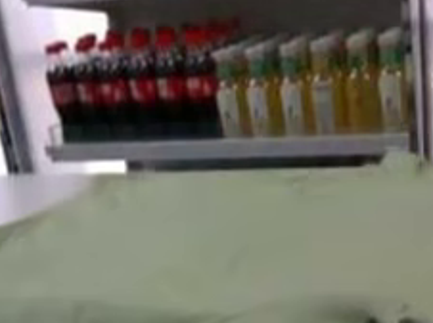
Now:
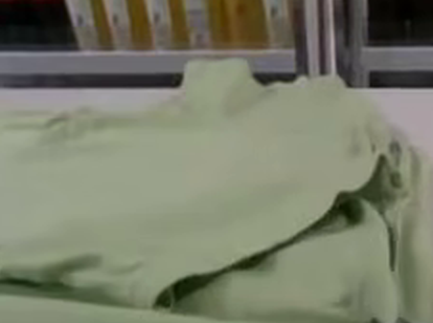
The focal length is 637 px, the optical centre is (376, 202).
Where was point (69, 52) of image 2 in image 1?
[218, 140]
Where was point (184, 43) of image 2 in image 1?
[312, 130]
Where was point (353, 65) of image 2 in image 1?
out of view
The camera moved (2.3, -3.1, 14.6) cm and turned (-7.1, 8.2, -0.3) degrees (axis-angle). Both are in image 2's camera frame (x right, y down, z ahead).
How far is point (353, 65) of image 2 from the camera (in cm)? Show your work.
Match in image 1: out of view, so can't triangulate
Estimated depth: about 110.0 cm
